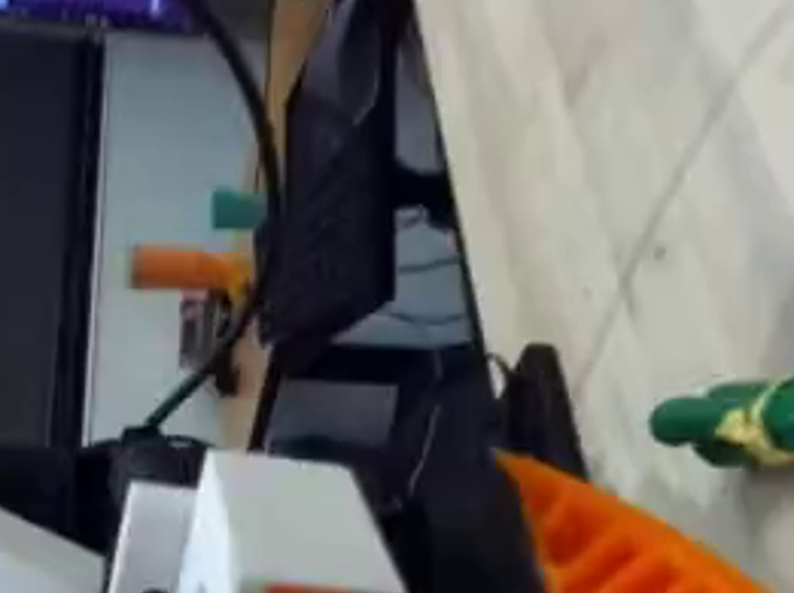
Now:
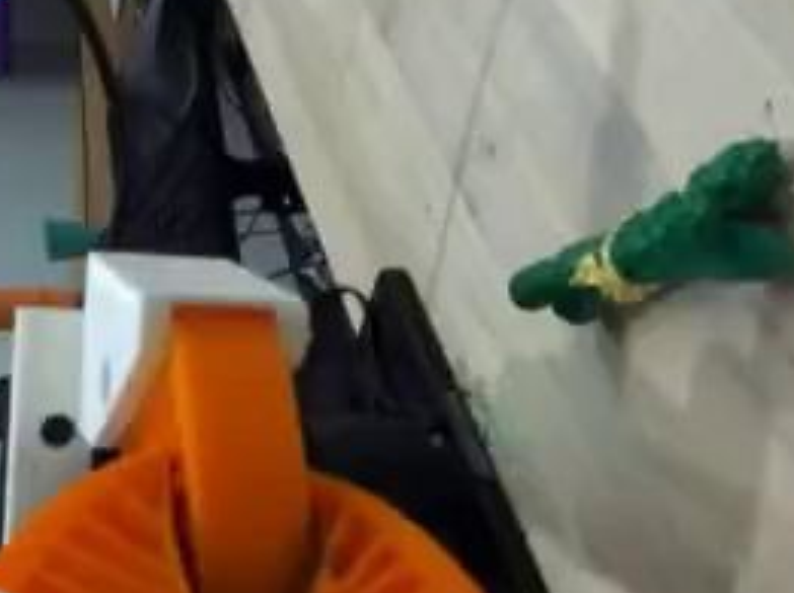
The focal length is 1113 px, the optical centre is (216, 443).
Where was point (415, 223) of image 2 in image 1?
[572, 303]
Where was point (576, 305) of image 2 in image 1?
[719, 452]
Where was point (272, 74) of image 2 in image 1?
[452, 107]
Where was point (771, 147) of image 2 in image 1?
out of view
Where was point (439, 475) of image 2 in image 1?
hidden
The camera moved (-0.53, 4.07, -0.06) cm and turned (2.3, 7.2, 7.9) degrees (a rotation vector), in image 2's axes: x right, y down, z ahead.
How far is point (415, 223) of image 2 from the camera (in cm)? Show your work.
Match in image 1: (572, 303)
Lens distortion: small
Corrected for the turn = (572, 303) rotated by (-2.3, -7.2, -7.9) degrees = (404, 315)
Shift in y = 315 − 223 = 92 px
Pixels from centre = 315 − 443 = -128 px
Depth = (focal length × move down − pixels from centre × move ahead) ÷ shift = (1113 × 4.07 − (-128) × (-0.06)) ÷ 92 = (4529.91 − 7.68) ÷ 92 = 4522.23 ÷ 92 = 49.2 cm
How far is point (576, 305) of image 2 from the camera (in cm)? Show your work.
Match in image 1: (719, 452)
Lens distortion: small
Corrected for the turn = (719, 452) rotated by (-2.3, -7.2, -7.9) degrees = (559, 438)
Shift in y = 438 − 305 = 133 px
Pixels from centre = 438 − 443 = -5 px
Depth = (focal length × move down − pixels from centre × move ahead) ÷ shift = (1113 × 4.07 − (-5) × (-0.06)) ÷ 133 = (4529.91 − 0.3) ÷ 133 = 4529.61 ÷ 133 = 34.1 cm
